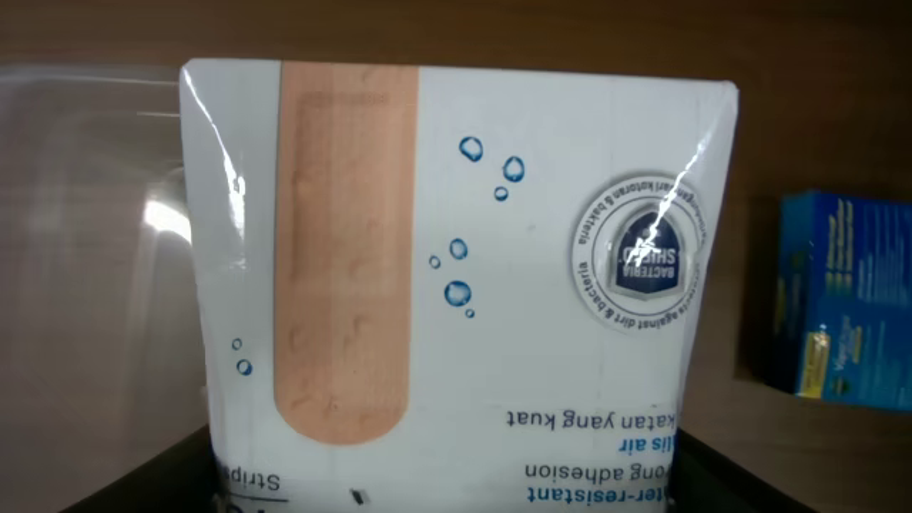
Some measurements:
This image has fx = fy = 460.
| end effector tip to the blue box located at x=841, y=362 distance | 25.8 centimetres |
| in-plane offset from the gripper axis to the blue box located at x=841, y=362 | right by 20.7 centimetres, then down by 8.3 centimetres |
